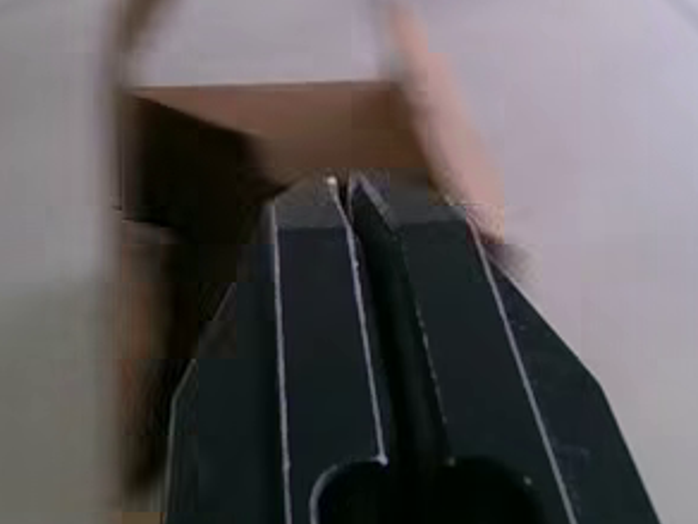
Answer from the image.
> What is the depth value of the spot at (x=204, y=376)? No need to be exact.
7 cm
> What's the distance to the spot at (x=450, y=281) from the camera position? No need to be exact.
7 cm
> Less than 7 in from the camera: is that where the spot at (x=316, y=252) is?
Yes
